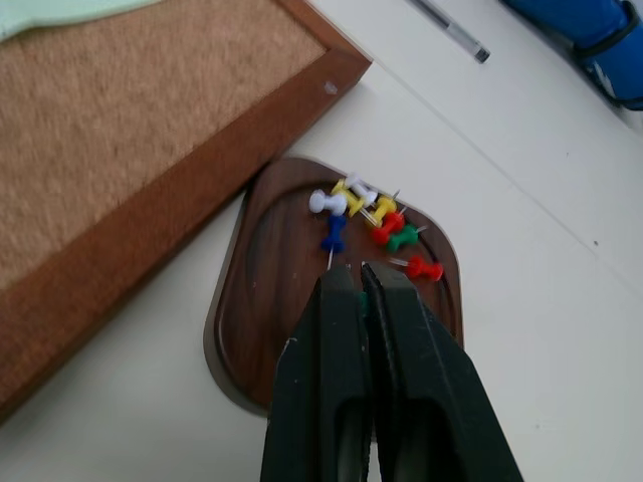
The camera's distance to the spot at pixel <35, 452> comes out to 8.1 centimeters.
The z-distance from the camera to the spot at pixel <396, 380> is 6.1 centimeters.
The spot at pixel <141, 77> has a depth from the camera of 13.0 centimeters.
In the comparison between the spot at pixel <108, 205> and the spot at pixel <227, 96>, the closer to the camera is the spot at pixel <108, 205>.
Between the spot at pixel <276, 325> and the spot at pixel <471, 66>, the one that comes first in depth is the spot at pixel <276, 325>.
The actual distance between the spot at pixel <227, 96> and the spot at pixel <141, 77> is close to 3.0 centimeters.
